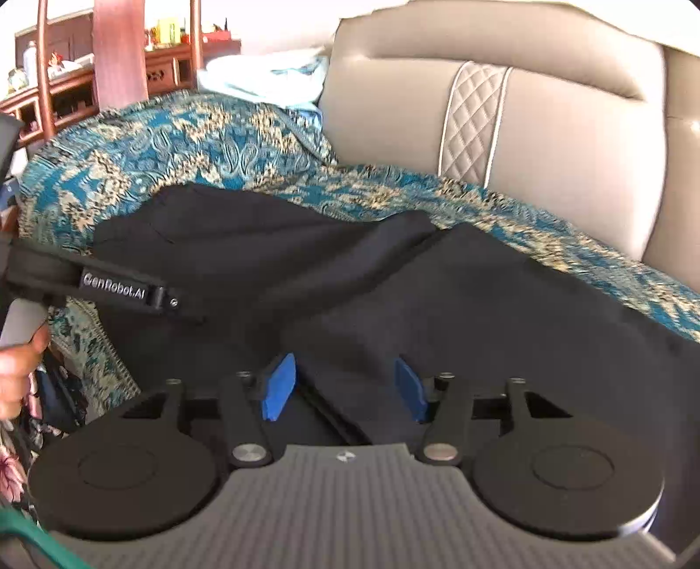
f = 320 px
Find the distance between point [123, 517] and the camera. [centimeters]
3.3 cm

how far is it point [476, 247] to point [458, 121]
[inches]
12.0 in

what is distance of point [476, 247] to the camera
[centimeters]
25.8 cm

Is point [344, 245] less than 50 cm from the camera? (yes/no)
Yes

